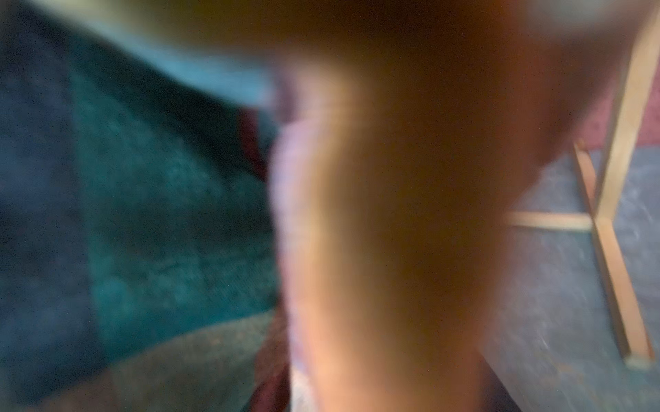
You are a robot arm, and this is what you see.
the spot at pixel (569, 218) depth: 274 millimetres
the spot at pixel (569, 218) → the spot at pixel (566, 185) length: 66 millimetres
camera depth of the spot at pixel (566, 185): 313 millimetres
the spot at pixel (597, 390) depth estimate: 190 millimetres
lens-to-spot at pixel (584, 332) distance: 215 millimetres
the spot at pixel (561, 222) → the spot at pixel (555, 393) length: 174 millimetres
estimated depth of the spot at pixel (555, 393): 199 millimetres
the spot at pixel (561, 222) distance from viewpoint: 277 millimetres
